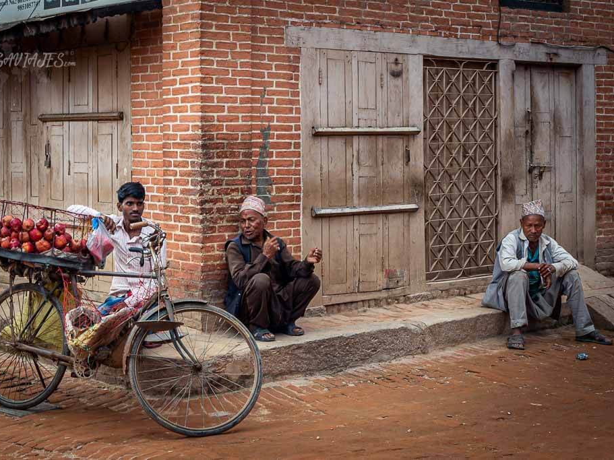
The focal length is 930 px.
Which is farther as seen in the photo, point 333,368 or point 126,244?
point 333,368

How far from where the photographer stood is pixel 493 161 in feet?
33.4

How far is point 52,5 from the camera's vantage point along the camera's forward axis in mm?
8830

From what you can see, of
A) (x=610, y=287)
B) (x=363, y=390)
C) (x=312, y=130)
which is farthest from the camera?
(x=610, y=287)

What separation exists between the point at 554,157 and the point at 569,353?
3025 millimetres

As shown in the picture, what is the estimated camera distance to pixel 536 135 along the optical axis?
10.5m

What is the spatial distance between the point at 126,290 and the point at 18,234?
2.67ft

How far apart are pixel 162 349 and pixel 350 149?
340 cm

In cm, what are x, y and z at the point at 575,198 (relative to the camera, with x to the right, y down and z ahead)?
(315, -37, 1095)

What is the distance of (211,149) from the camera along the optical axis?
7895 mm

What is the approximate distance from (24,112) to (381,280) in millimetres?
4230

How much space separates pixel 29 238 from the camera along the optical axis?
618 cm

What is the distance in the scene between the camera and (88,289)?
30.5ft

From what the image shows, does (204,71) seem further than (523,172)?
No

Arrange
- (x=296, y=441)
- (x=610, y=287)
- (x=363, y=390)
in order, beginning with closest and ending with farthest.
(x=296, y=441) < (x=363, y=390) < (x=610, y=287)

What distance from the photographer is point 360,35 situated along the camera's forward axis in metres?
8.91

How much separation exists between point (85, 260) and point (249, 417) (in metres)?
1.53

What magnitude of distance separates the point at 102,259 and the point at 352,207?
126 inches

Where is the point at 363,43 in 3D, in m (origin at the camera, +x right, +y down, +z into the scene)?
(0.54, -1.79, 8.94)

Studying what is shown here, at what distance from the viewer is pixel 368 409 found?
21.6ft

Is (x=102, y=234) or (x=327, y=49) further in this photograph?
(x=327, y=49)

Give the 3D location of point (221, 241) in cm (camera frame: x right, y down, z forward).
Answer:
(-74, 10, 798)

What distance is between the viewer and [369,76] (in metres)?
9.03
